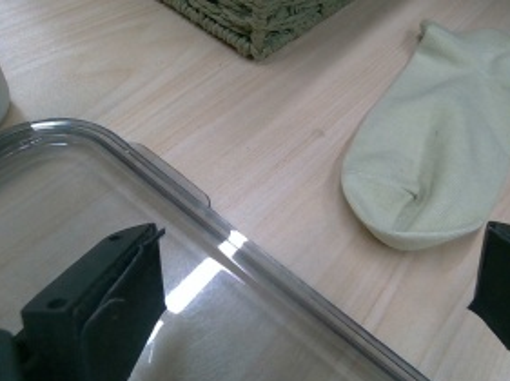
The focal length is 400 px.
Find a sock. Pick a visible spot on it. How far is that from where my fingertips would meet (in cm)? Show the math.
Where the fingertips would meet: at (315, 243), depth ≈ 11.4 cm
Sock: at (478, 86), depth ≈ 22.9 cm
Ahead = object depth − fingertip depth = 22.9 − 11.4 = 11.5 cm
Right of the fingertips ≈ 10.5 cm
Down from the fingertips ≈ -8.4 cm
Distance = √(ahead² + right² + down²) = √(11.5² + 10.5² + (-8.4)²) = 17.7 cm
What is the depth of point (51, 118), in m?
0.161
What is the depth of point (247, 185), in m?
0.163
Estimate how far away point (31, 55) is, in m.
0.177
